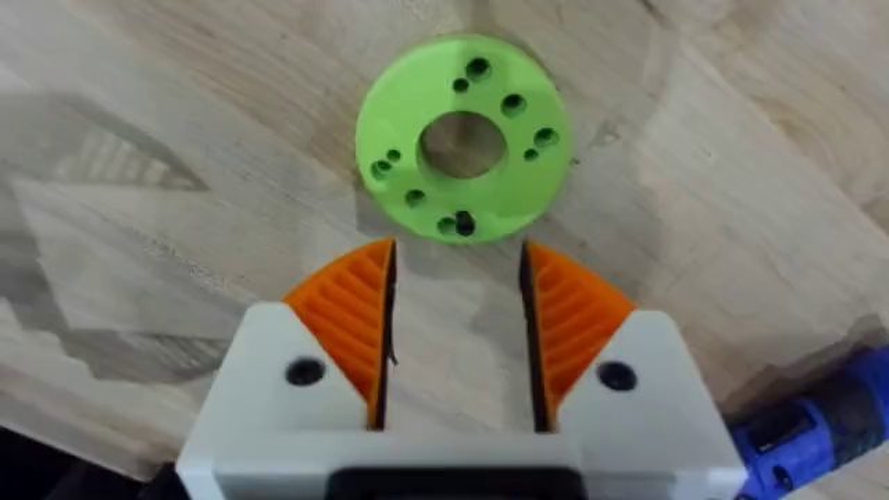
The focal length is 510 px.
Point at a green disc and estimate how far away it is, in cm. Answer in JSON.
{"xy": [464, 74], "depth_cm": 19.7}
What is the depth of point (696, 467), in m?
0.096
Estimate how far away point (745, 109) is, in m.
0.223
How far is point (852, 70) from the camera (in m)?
0.214
